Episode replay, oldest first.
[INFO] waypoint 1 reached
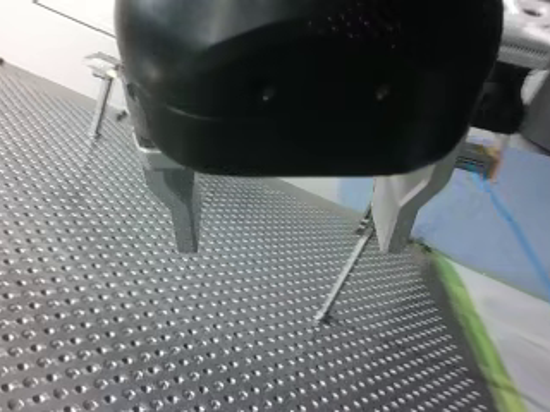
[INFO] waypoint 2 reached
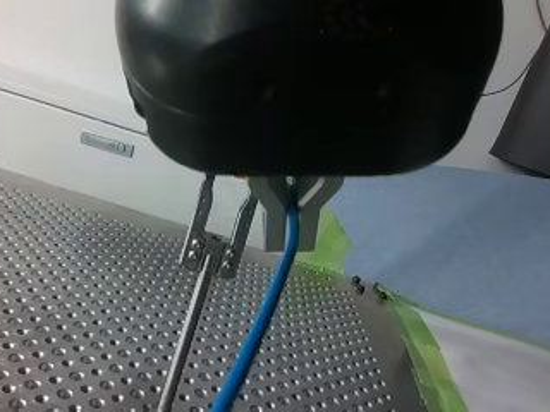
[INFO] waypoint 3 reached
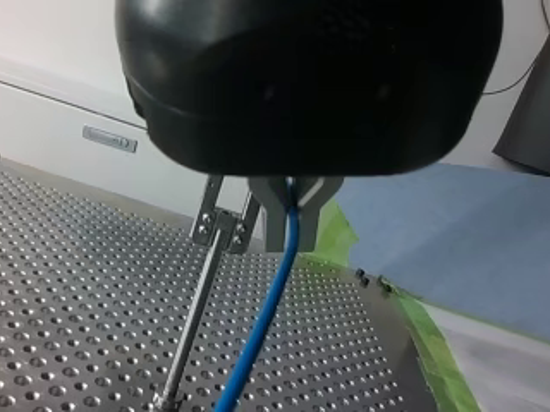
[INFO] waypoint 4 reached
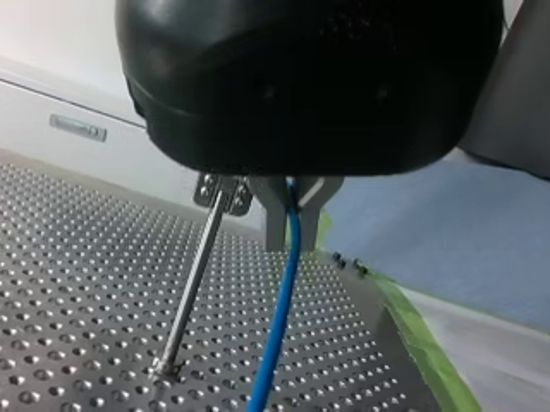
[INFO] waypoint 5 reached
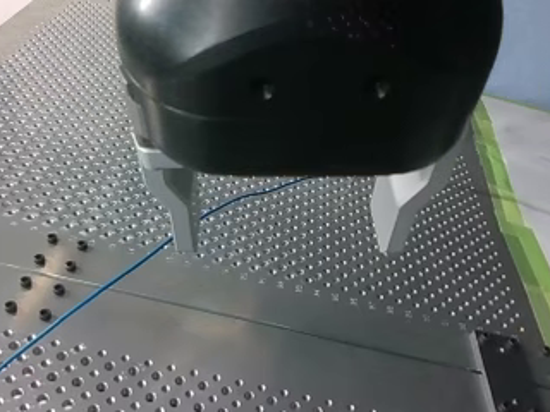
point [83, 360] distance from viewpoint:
427 millimeters
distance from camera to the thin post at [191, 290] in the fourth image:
293 millimeters
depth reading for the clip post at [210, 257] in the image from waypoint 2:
282 millimeters
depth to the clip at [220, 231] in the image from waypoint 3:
279 millimeters
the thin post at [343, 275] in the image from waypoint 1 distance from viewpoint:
534 millimeters
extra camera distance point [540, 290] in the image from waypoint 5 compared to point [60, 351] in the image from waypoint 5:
214 millimeters
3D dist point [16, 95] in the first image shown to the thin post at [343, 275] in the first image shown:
542 millimeters
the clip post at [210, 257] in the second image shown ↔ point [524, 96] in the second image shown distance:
1170 millimeters
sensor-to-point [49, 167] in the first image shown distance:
591 millimeters
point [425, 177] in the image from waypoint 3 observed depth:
1114 millimeters
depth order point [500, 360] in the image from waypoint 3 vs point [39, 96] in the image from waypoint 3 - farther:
point [39, 96] in the image from waypoint 3
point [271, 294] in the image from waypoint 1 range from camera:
551 millimeters
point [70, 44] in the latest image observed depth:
836 millimeters
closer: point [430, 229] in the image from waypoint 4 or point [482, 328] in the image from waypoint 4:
point [482, 328] in the image from waypoint 4
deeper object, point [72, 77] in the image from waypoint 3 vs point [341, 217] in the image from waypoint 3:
point [72, 77] in the image from waypoint 3
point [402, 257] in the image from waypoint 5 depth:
626 millimeters
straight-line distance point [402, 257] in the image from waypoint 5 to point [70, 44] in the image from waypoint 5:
615 millimeters
